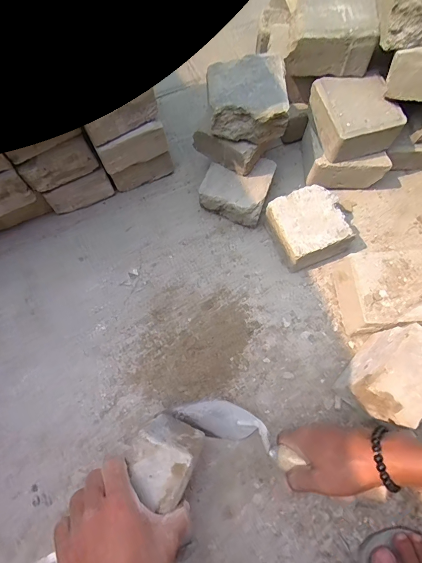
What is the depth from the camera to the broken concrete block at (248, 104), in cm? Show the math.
Edge pixels: (253, 54), (254, 144)
True span parallel to the image plane ≈ 12.6 cm
Span in pixels = √((254 - 253)² + (144 - 54)²) = 90 px
Focal length ≈ 350 px
Distance from the camera = focal length × true span / span in pixels = 350 × 12.6 / 90 = 49.0 cm
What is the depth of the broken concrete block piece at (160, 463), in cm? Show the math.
Edge pixels: (184, 421), (143, 504)
True span parallel to the image plane ≈ 10.1 cm
Span in pixels = √((184 - 143)² + (504 - 421)²) = 93 px
Distance from the camera = focal length × true span / span in pixels = 350 × 10.1 / 93 = 38.0 cm
